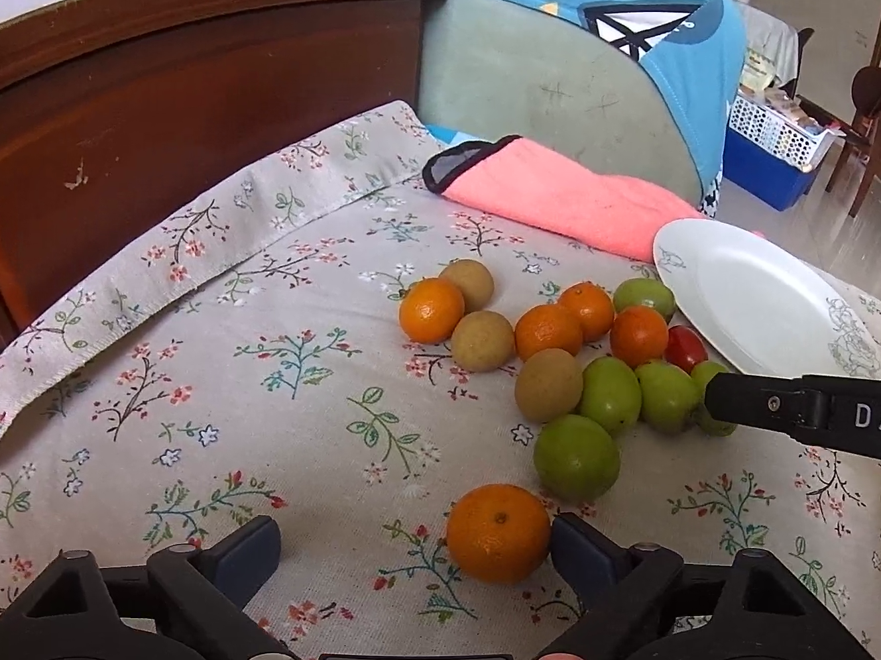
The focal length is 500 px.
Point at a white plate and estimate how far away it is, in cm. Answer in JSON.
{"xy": [768, 313], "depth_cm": 27.7}
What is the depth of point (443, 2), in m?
0.389
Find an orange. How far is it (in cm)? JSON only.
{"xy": [500, 525], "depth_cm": 14.6}
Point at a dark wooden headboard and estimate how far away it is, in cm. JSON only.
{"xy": [50, 137], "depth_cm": 17.2}
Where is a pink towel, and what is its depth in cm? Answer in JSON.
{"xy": [514, 179], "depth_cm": 31.8}
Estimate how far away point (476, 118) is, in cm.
46.6
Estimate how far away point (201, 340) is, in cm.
23.3
